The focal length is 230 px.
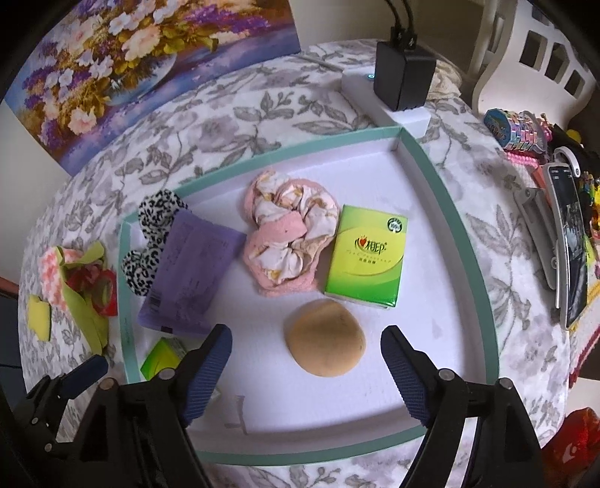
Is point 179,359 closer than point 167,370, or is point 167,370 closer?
point 167,370

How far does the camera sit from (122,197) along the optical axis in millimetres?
239

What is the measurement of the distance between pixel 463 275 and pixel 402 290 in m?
0.05

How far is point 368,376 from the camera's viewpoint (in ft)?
0.48

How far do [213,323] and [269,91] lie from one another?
28.3 cm

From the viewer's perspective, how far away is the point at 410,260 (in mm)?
164

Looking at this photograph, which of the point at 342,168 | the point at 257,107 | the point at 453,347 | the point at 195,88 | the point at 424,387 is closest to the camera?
the point at 424,387

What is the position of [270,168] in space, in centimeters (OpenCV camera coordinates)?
(-2.9, -8.4, 18.8)

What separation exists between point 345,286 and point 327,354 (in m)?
0.05

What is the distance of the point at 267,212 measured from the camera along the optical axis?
16.5 cm

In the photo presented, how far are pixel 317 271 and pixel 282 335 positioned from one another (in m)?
0.05

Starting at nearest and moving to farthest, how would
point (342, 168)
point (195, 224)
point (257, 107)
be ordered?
1. point (195, 224)
2. point (342, 168)
3. point (257, 107)

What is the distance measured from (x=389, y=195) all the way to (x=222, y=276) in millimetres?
155

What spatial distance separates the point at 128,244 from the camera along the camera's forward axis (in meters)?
0.19

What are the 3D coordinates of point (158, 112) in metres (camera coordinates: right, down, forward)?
(-0.262, -0.273, 0.285)

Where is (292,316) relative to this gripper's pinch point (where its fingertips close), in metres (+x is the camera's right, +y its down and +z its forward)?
(-0.010, 0.002, 0.037)

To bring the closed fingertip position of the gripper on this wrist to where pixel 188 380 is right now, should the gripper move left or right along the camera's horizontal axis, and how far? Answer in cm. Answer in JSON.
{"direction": "left", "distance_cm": 4.2}

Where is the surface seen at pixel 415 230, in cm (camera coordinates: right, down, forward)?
(8.9, -2.7, 16.9)

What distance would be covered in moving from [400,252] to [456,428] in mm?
116

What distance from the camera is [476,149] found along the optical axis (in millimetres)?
183

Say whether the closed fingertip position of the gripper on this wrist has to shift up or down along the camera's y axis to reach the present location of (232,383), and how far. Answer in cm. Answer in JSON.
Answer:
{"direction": "down", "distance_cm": 5.8}

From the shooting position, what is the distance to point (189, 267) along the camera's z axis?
0.15 meters

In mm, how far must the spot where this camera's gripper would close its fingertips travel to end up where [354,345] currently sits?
37

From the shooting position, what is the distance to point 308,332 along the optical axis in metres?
0.15

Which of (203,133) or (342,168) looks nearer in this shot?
(342,168)

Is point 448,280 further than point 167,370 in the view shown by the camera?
Yes

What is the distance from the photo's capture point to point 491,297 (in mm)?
146
